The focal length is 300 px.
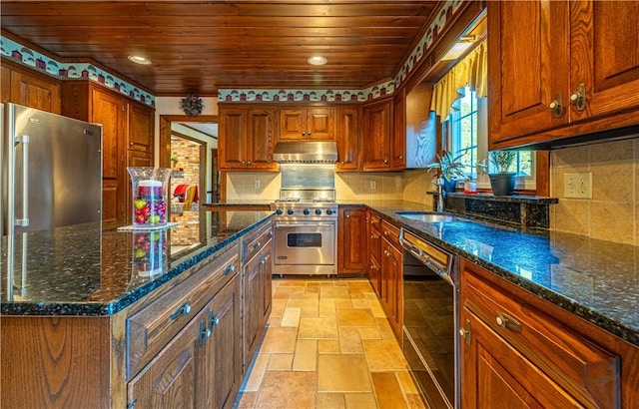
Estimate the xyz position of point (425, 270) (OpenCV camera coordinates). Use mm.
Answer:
(554, 346, 1570)

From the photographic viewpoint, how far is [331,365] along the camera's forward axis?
1.96 metres

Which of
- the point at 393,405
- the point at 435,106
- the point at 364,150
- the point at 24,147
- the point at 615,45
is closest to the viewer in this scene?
the point at 615,45

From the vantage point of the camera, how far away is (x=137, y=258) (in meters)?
0.88

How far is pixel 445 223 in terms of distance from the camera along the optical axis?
183 centimetres

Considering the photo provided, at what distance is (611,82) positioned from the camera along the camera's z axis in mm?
805

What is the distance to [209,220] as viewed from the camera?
71.6 inches

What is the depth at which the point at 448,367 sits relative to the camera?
125cm

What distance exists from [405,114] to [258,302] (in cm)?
245

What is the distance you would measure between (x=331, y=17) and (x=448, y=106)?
126cm

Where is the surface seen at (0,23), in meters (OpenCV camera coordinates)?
(-2.69, -1.53, 2.54)

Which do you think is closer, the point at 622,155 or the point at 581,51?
the point at 581,51

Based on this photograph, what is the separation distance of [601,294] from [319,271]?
3.29m

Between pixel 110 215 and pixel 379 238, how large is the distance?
10.3 ft

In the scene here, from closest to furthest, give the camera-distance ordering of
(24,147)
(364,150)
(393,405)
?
(393,405) < (24,147) < (364,150)

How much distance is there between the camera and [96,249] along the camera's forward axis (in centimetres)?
100

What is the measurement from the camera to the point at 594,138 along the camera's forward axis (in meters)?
1.14

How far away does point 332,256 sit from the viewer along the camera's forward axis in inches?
149

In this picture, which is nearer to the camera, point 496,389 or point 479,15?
point 496,389

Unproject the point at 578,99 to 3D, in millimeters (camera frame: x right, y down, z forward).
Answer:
(780, -317, 907)

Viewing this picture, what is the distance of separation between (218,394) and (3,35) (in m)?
3.59

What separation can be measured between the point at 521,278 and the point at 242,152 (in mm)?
3795

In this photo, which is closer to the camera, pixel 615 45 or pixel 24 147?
pixel 615 45
